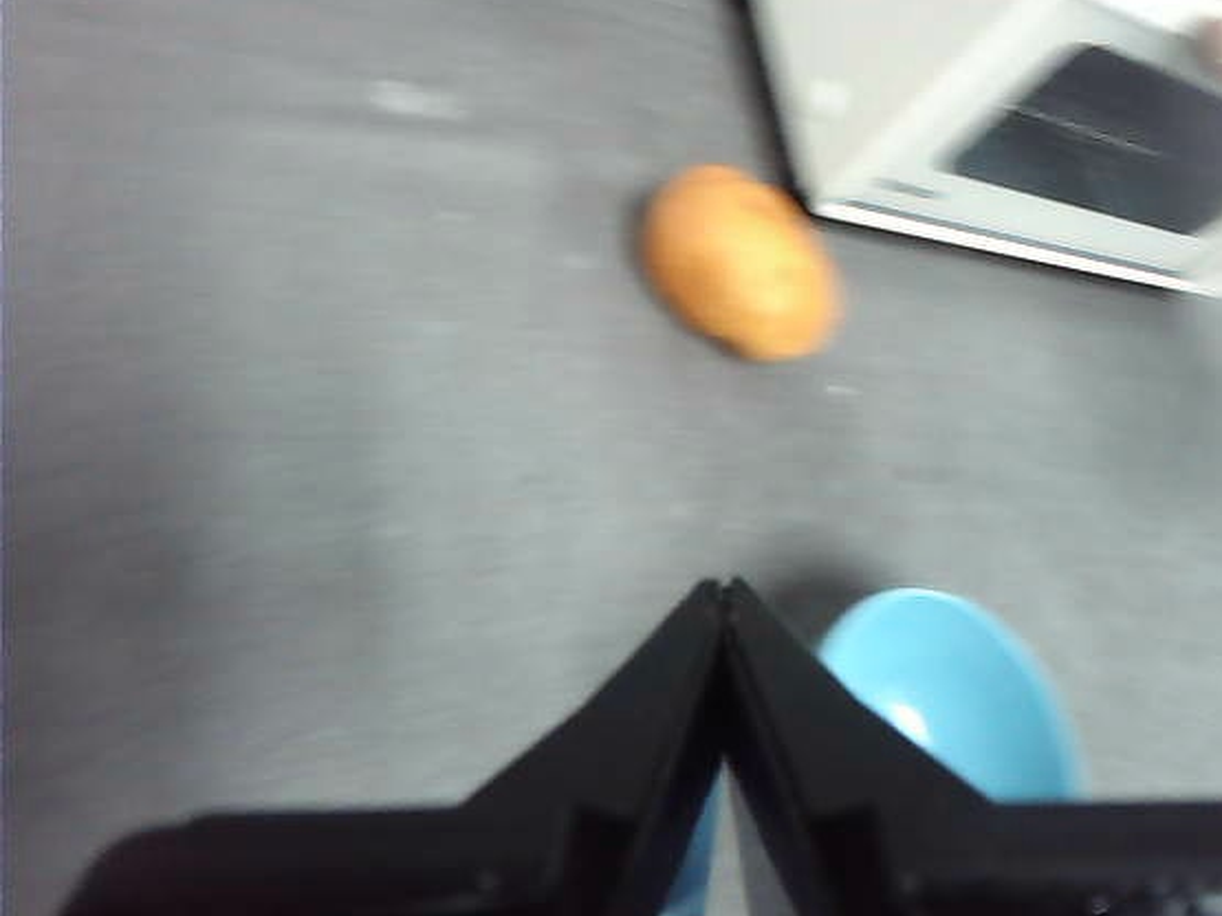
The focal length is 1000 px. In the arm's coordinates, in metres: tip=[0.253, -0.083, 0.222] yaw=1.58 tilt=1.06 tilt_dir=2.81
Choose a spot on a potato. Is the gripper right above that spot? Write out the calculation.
Potato: pixel (740, 260)
Spot straight below the gripper: (324, 906)
Gap right in the image ≈ 0.102 m
Gap up in the image ≈ 0.241 m
Image right, in the arm's axes = (cos(yaw), sin(yaw)) = (cos(1.58), sin(1.58)) = (-0.009, 1.000)
Image up, in the arm's axes = (-sin(yaw), cos(yaw)) = (-1.000, -0.009)
Move = gap right × image right + gap up × image up = 0.102 × (-0.009, 1.000) + 0.241 × (-1.000, -0.009) = (-0.242, 0.100) m
Goal = tip + move = (0.253, -0.083) + (-0.242, 0.100) = (0.011, 0.017) m
Length of the move = √((-0.242)² + 0.100²) = 0.262 m
Lined up (within 0.02 m)? 0.262 ≥ 0.02, so no
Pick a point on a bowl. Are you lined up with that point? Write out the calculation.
Bowl: pixel (958, 690)
Spot straight below the gripper: (324, 906)
Gap right in the image ≈ 0.217 m
Gap up in the image ≈ 0.088 m
Image right, in the arm's axes = (cos(yaw), sin(yaw)) = (cos(1.58), sin(1.58)) = (-0.009, 1.000)
Image up, in the arm's axes = (-sin(yaw), cos(yaw)) = (-1.000, -0.009)
Move = gap right × image right + gap up × image up = 0.217 × (-0.009, 1.000) + 0.088 × (-1.000, -0.009) = (-0.090, 0.216) m
Goal = tip + move = (0.253, -0.083) + (-0.090, 0.216) = (0.163, 0.133) m
Length of the move = √((-0.090)² + 0.216²) = 0.234 m
Lined up (within 0.02 m)? 0.234 ≥ 0.02, so no
